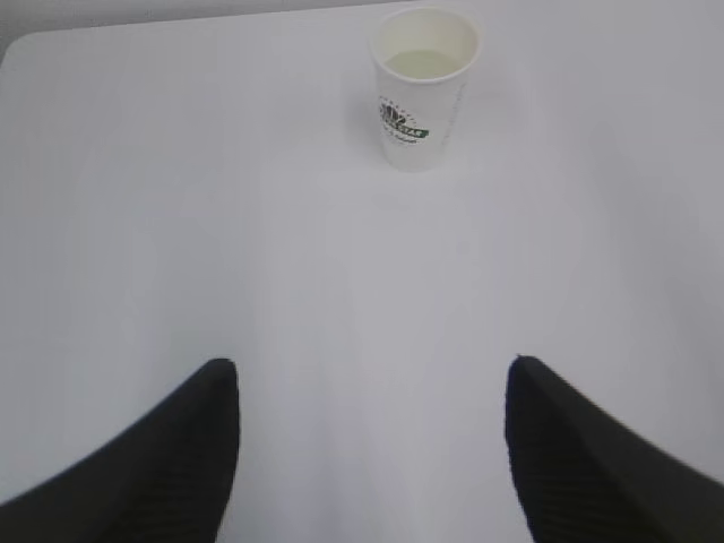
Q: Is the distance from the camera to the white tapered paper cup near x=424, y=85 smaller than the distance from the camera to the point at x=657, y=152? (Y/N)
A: Y
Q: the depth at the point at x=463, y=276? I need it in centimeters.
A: 44.0 cm
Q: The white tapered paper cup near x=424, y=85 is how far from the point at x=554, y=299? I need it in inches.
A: 7.4 in
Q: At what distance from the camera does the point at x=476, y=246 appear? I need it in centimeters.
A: 45.6 cm
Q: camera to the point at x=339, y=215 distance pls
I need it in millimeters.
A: 476 mm
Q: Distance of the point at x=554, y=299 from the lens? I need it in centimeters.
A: 42.7 cm
